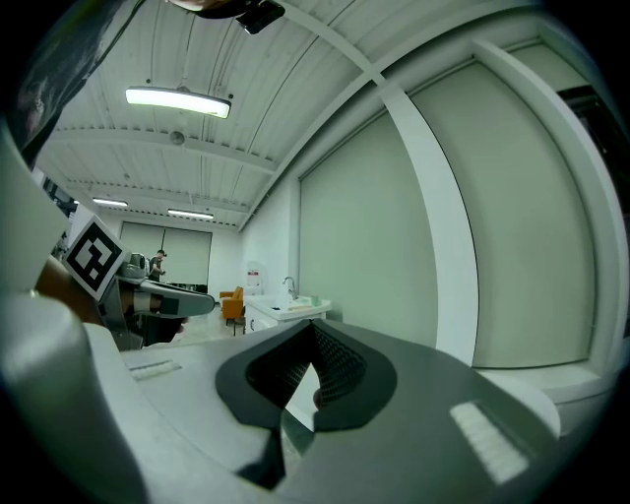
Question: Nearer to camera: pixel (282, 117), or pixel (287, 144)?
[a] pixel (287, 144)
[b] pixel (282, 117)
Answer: b

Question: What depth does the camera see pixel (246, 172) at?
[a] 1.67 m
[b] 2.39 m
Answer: b

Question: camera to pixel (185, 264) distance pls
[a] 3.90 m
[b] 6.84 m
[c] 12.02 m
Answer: a

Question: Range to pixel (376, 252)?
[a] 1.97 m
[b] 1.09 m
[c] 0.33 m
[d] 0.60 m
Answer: b

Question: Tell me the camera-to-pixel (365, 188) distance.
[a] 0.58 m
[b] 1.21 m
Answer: b

